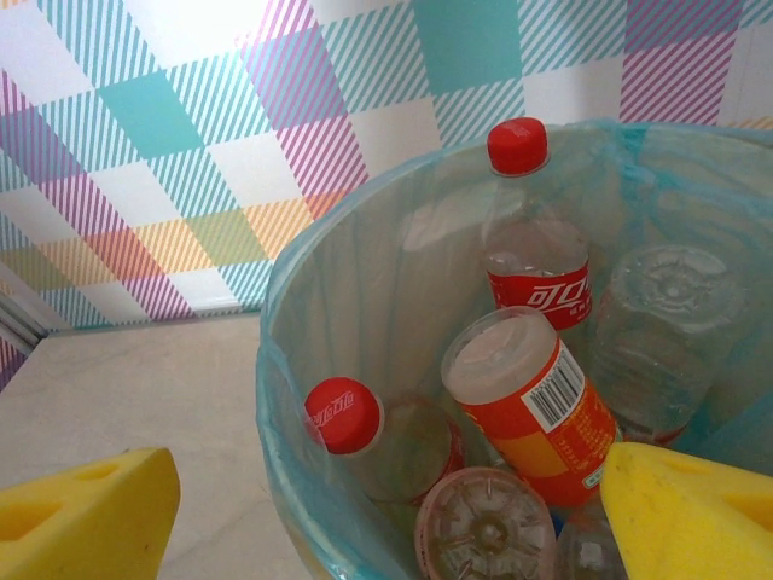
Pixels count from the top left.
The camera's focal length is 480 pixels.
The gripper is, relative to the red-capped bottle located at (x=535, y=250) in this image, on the left.
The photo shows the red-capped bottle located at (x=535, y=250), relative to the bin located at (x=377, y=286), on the right.
